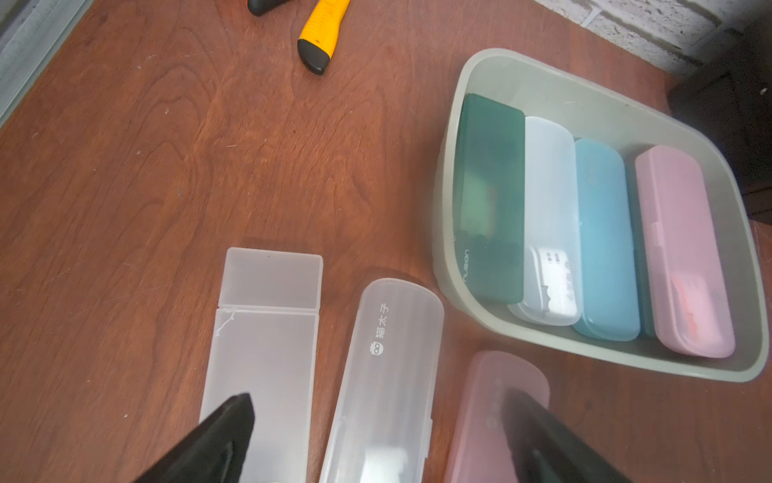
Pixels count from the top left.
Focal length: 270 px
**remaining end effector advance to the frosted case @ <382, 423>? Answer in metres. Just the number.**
0.067

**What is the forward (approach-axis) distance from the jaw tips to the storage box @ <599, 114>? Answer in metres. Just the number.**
0.272

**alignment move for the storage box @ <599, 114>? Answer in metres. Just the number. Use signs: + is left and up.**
(-0.247, 0.075)

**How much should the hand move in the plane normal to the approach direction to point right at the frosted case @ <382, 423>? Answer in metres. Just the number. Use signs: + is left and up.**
(-0.001, -0.121)

